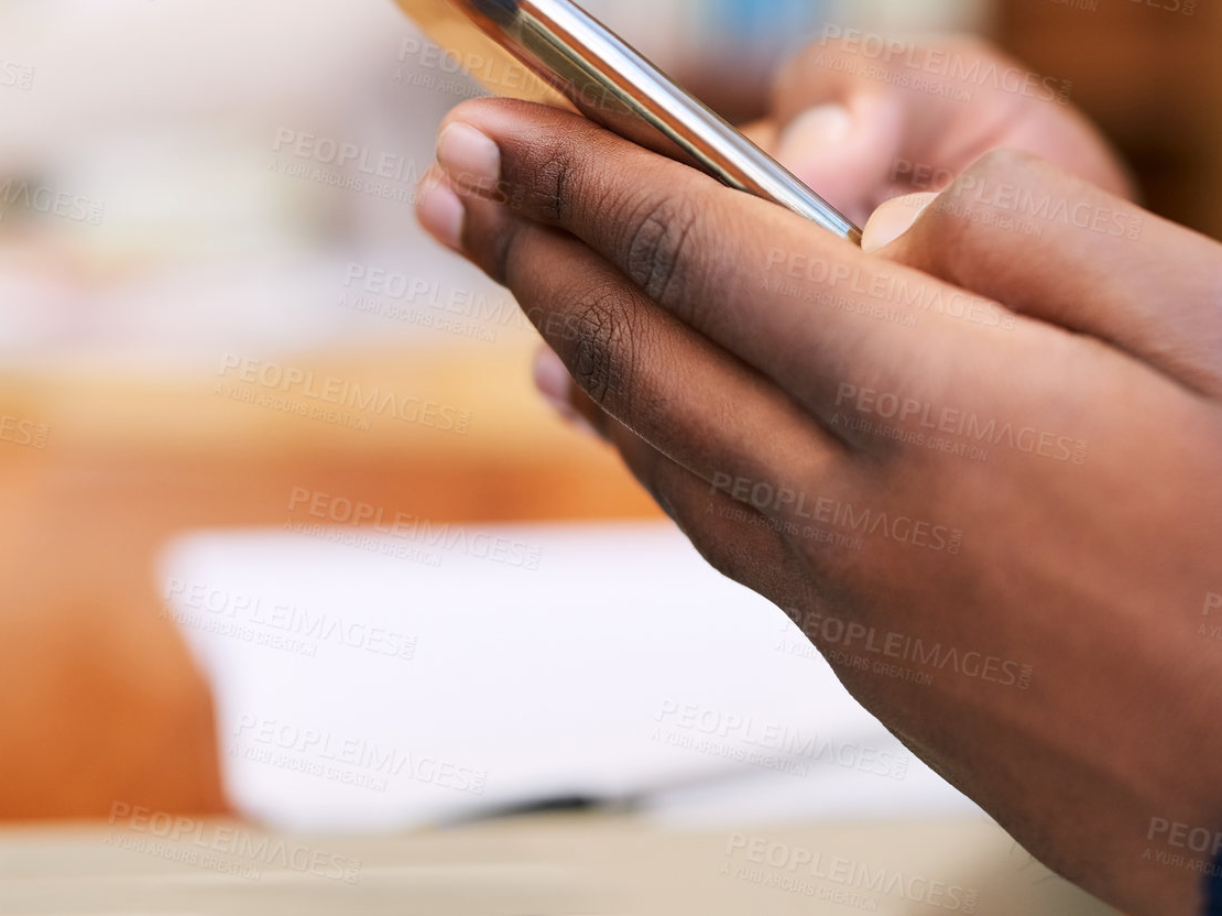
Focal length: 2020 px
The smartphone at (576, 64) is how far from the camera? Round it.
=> Maybe 15 in.
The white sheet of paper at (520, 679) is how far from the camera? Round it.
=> Maybe 20 in.
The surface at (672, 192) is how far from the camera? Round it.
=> Maybe 15 in.
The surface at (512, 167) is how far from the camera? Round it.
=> Maybe 15 in.
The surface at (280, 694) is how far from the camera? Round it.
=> Maybe 20 in.
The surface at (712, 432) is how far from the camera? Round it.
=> Maybe 15 in.
